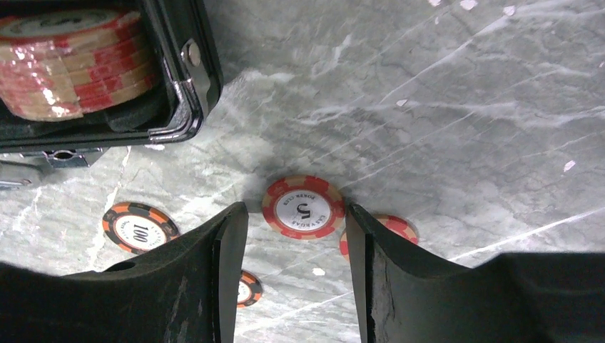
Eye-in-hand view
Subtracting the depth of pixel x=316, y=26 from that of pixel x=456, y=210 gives 4.4 centimeters.
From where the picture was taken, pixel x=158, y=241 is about 16.9 centimeters away.
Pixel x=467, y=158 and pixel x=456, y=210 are 3.0 centimeters apart.
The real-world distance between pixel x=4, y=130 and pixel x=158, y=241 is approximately 9.8 centimeters.
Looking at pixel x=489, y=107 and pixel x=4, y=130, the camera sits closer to pixel x=4, y=130.
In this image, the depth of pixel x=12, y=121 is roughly 8.4 centimeters.
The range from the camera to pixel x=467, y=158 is 12.9 centimeters.
